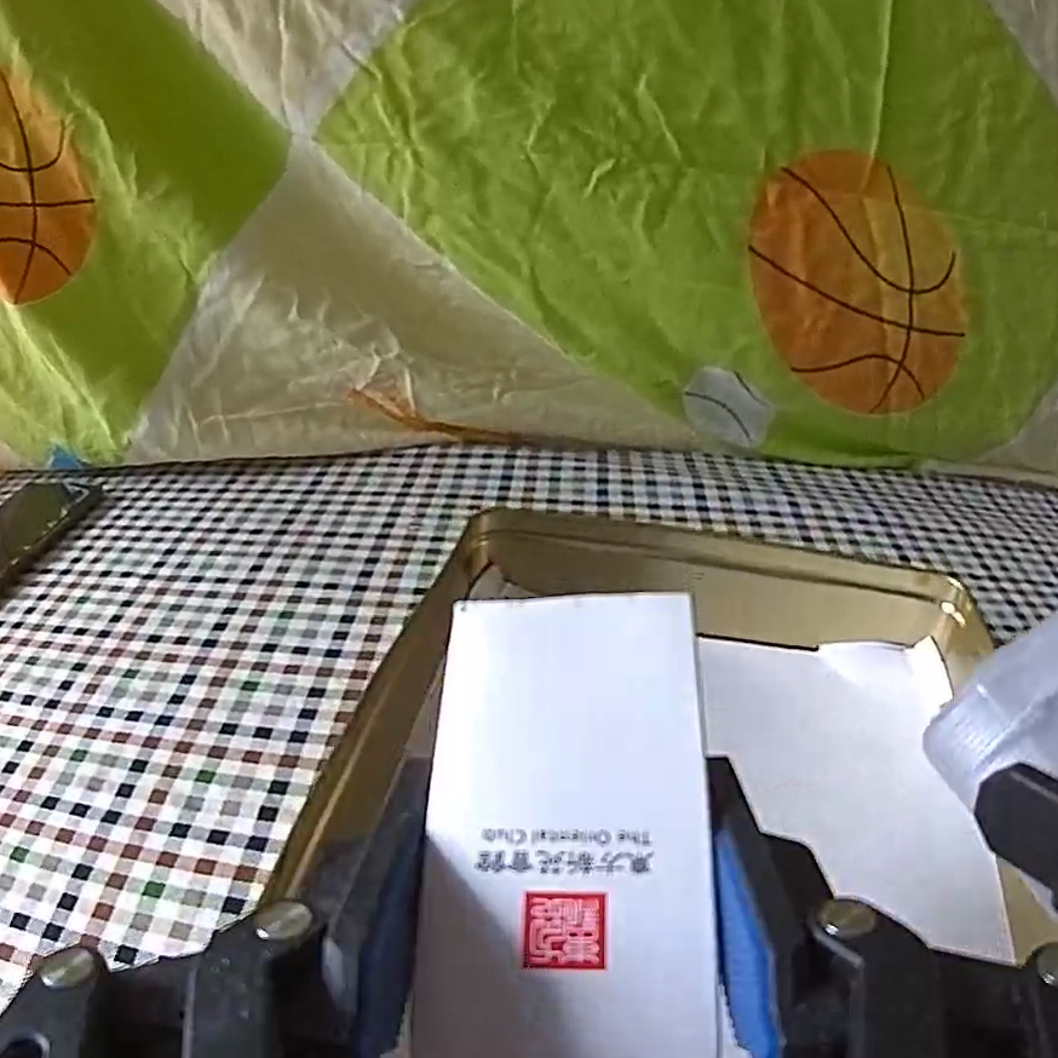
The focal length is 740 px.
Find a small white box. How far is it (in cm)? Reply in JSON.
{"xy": [569, 947], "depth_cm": 8.7}
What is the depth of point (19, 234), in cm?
30.5
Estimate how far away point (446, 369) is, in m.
0.418
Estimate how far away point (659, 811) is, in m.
0.098
